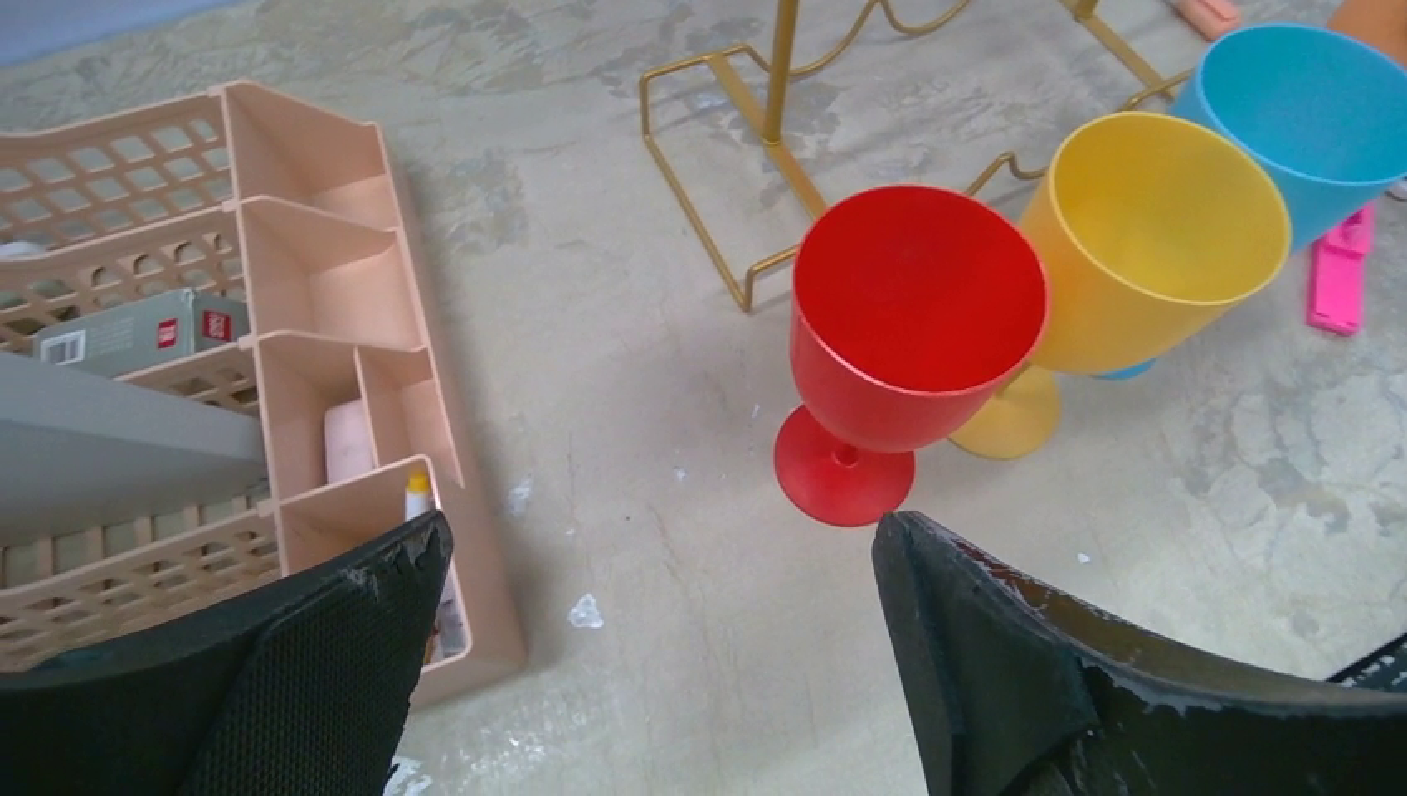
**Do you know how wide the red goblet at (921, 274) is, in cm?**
7.6 centimetres

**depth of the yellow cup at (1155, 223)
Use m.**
0.292 metres

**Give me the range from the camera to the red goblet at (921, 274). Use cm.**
27.8 centimetres

